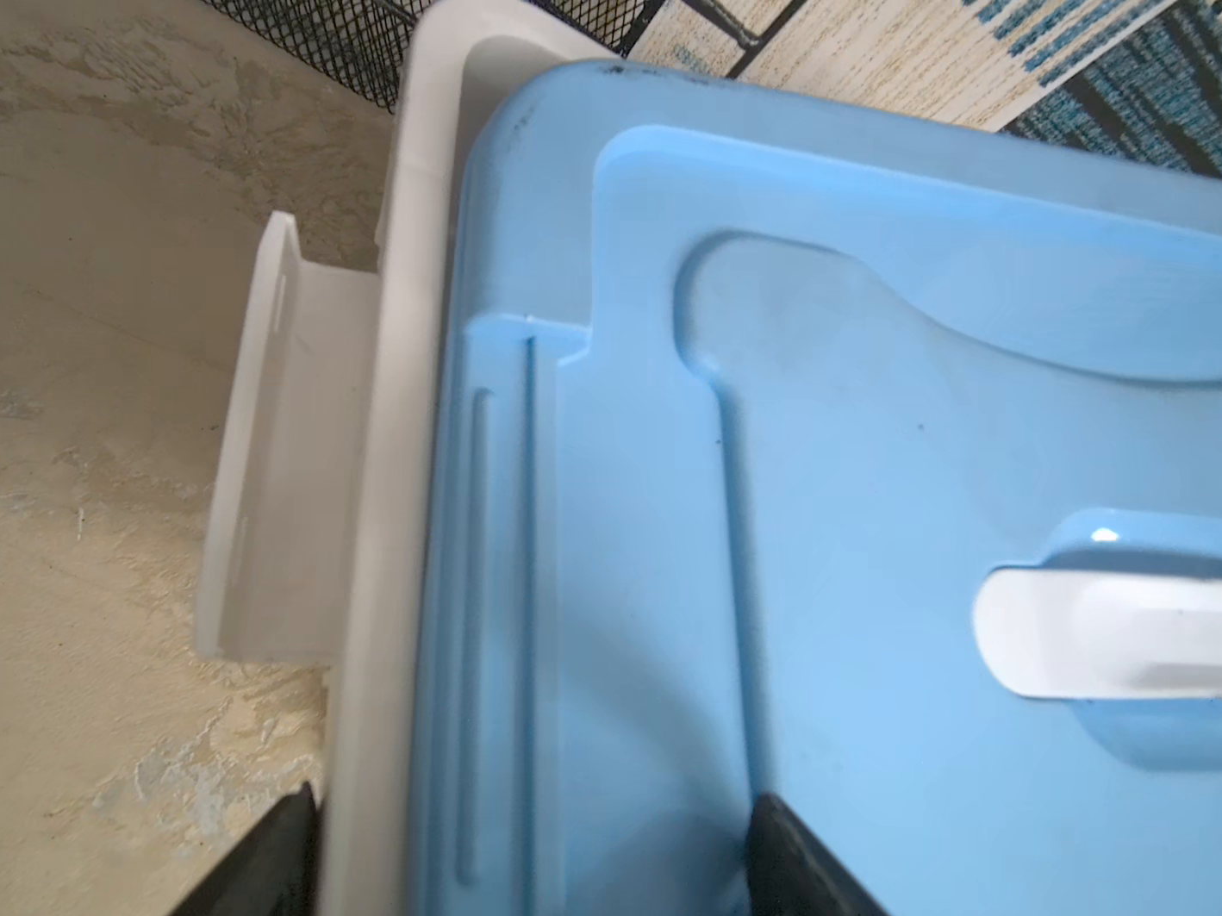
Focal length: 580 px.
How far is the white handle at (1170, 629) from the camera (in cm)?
12.6
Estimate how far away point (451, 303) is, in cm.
11.1
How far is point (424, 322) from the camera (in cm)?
11.0
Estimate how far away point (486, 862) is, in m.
0.083
